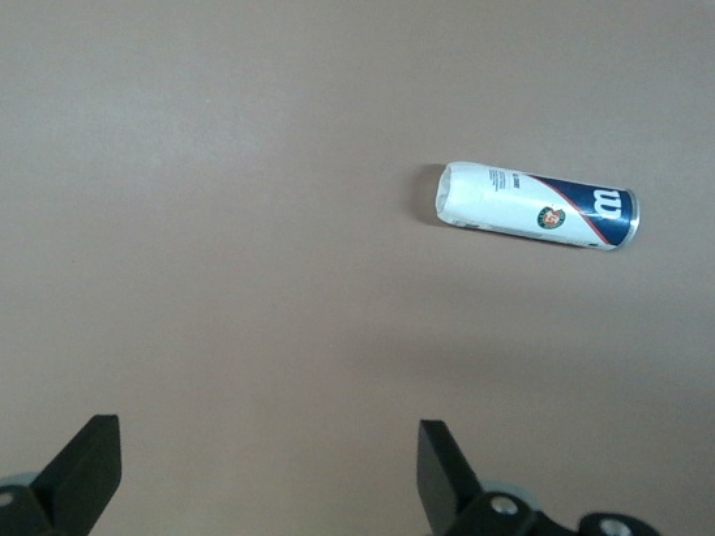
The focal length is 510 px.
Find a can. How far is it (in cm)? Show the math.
Position in the image: (513, 202)
Endpoints: (438, 189), (637, 224)
Size in the image = √((637 - 438)² + (224 - 189)²) = 202 px
Physical size ≈ 22.4 cm
Distance from the camera = focal length · physical size / size in the image = 510 · 22.4 / 202 = 56.6 cm
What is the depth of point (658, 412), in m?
0.661
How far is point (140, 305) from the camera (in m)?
0.664
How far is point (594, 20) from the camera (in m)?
0.607
